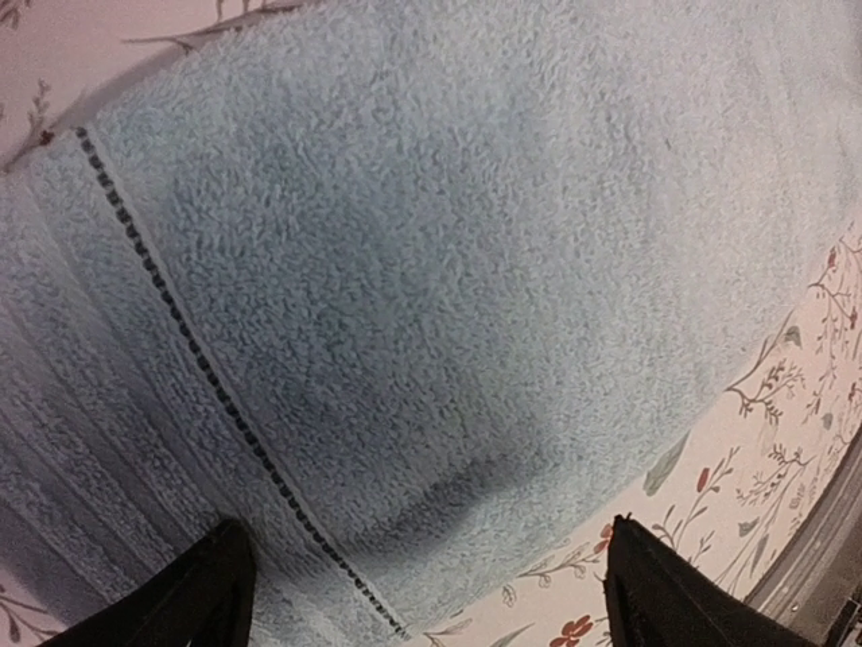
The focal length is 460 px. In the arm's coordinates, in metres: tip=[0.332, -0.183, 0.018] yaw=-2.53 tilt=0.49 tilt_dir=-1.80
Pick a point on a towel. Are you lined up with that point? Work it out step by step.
Towel: pixel (381, 283)
Going straight down, the gripper lands at: (403, 512)
Offset right in the picture ≈ -0.004 m
Offset up in the picture ≈ 0.058 m
Picture right, in the arm's axes = (cos(yaw), sin(yaw)) = (cos(-2.53), sin(-2.53)) = (-0.819, -0.574)
Picture up, in the arm's axes = (-sin(yaw), cos(yaw)) = (0.574, -0.819)
Move = offset right × picture right + offset up × picture up = -0.004 × (-0.819, -0.574) + 0.058 × (0.574, -0.819) = (0.037, -0.045) m
Target = tip + move = (0.332, -0.183) + (0.037, -0.045) = (0.369, -0.228) m
Length of the move = √(0.037² + (-0.045)²) = 0.058 m
Lined up (within 0.02 m)? 0.058 ≥ 0.02, so no
